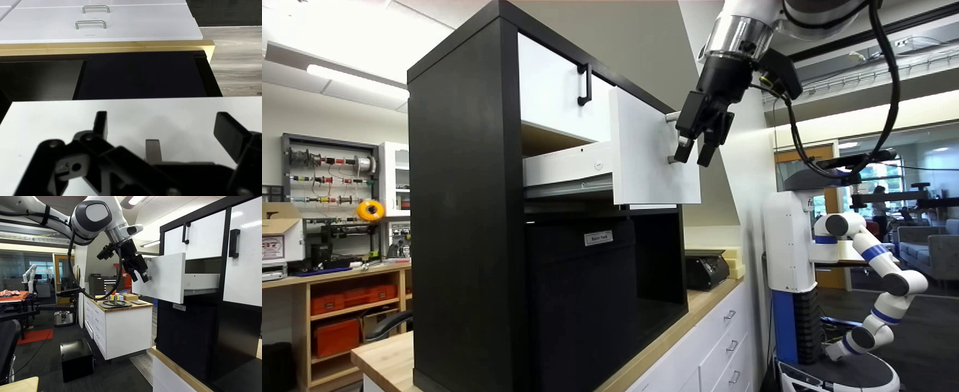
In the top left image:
Operator: Please report the distance between the lens and the surface at 229,120. Tell me briefly.
Robot: The surface at 229,120 sits about 143 mm away.
Operator: Give me the range from the camera to the surface at 0,38. Tell me briefly.
Robot: About 695 mm from the camera.
Operator: Is the surface at 131,74 more distant from the camera than 400 mm?
Robot: yes
Operator: Ranking the surface at 115,35 and the surface at 62,177 by distance from the camera, which comes out farther? Tell me briefly.
Robot: Probably the surface at 115,35.
Operator: i need the depth for the surface at 189,95
Tell me briefly.
Robot: Roughly 489 mm from the viewpoint.
Operator: From the camera, how far is the surface at 91,24? Tell me briefly.
Robot: I'd say 758 mm.
